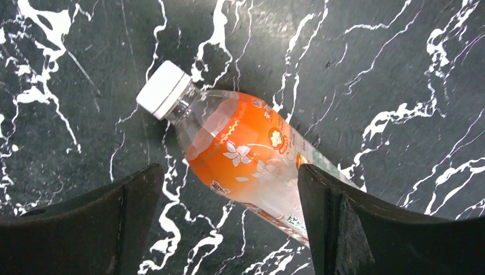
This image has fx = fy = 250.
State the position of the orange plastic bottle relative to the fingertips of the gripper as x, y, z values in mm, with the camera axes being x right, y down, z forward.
(11, -11, -6)

